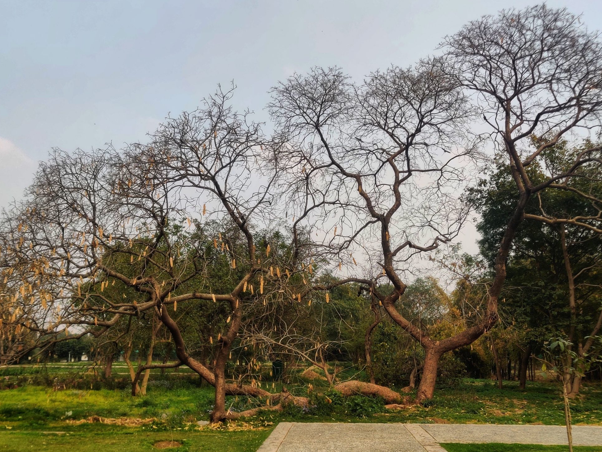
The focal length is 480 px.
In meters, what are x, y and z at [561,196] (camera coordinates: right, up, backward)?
(9.72, 1.06, -18.78)

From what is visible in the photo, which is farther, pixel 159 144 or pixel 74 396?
pixel 74 396

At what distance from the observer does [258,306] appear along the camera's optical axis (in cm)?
1182

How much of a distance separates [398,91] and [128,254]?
917 centimetres

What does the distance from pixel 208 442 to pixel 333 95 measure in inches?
377

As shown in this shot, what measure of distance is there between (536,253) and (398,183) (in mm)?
9082

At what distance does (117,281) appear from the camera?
16.2m

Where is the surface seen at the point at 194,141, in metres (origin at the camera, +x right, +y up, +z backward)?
(-2.42, 1.91, -10.94)

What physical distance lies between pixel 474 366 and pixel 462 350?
3.68 m

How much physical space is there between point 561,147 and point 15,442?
64.1 feet

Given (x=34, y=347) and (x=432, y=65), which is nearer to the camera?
(x=34, y=347)

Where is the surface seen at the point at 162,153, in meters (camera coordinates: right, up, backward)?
(-3.08, 1.59, -10.67)

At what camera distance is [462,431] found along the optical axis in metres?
10.3

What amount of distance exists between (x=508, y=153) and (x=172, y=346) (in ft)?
47.6

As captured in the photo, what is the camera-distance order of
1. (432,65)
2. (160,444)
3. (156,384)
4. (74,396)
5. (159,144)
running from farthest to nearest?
(156,384), (74,396), (432,65), (159,144), (160,444)

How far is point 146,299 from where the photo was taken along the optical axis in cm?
1593

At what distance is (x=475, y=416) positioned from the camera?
12.5 metres

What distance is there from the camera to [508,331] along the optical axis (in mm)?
20095

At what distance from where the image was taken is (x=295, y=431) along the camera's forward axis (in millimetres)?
10037

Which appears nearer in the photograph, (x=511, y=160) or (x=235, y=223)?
(x=235, y=223)

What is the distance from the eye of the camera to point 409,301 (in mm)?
18338

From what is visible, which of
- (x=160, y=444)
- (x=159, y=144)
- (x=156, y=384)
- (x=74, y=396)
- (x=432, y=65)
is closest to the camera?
(x=160, y=444)

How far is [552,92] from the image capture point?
14.8 metres
